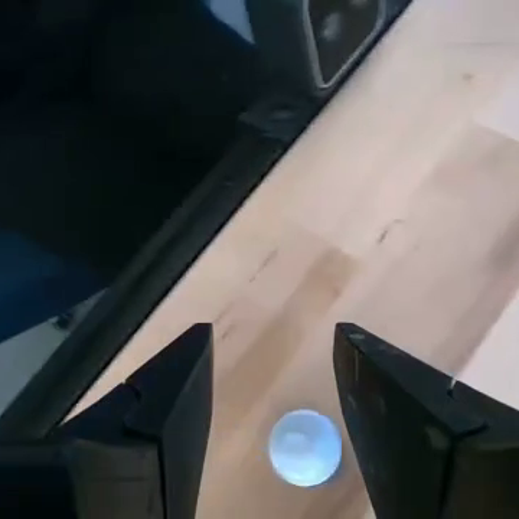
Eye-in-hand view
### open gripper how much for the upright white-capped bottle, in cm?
Roughly 2.2 centimeters

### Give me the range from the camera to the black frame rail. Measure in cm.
Roughly 18.1 centimeters

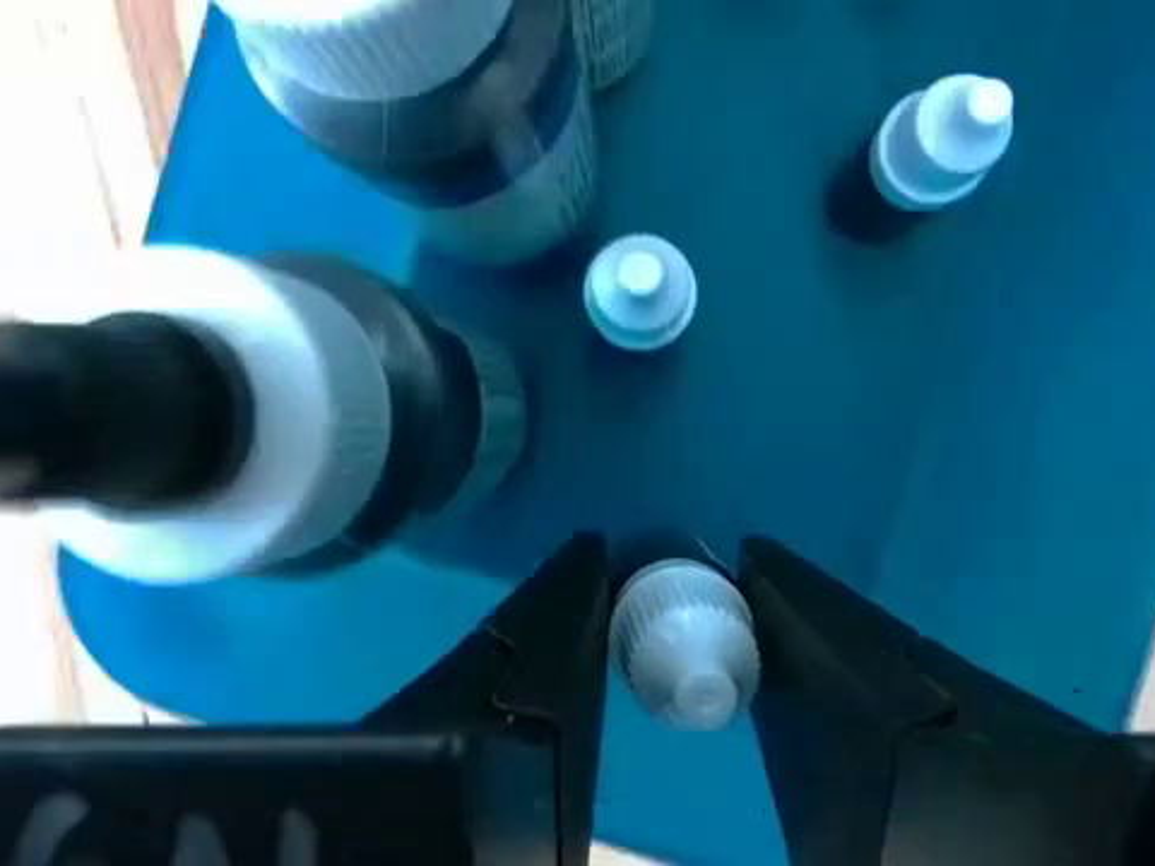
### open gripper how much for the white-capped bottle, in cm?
Roughly 1.7 centimeters

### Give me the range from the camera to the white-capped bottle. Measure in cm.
Roughly 8.8 centimeters

